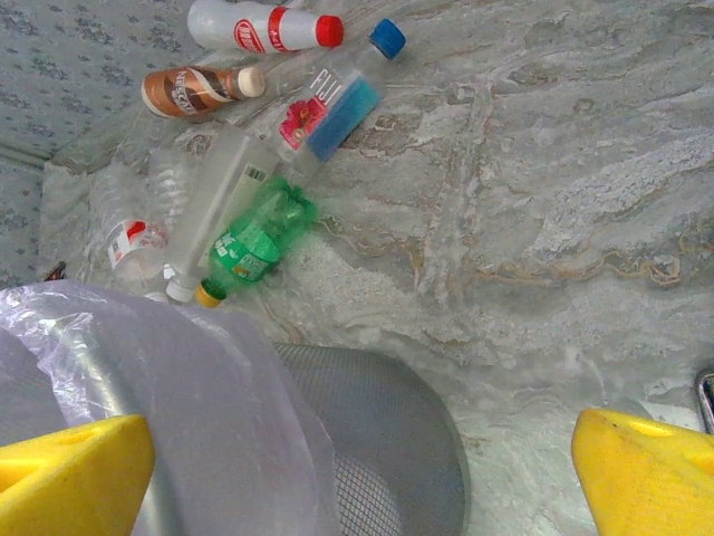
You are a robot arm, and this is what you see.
how far is the blue-capped bottle at (335, 95) from the point at (297, 503) in real life
(Unit: meters) Answer: 0.349
Range to the blue-capped bottle at (335, 95)? (Unit: meters) Answer: 0.402
What is the distance between the red-capped white bottle at (262, 28) and the point at (664, 262), measured point to point? (Unit: meters) Answer: 0.448
Could you estimate how far the green bottle at (259, 237) is from the camera? (Unit: meters) Answer: 0.428
The red-capped white bottle at (262, 28) or the point at (616, 108), farther from camera? Answer: red-capped white bottle at (262, 28)
How far away from the viewer does the point at (664, 262) sit? (Unit: meters) Answer: 0.295
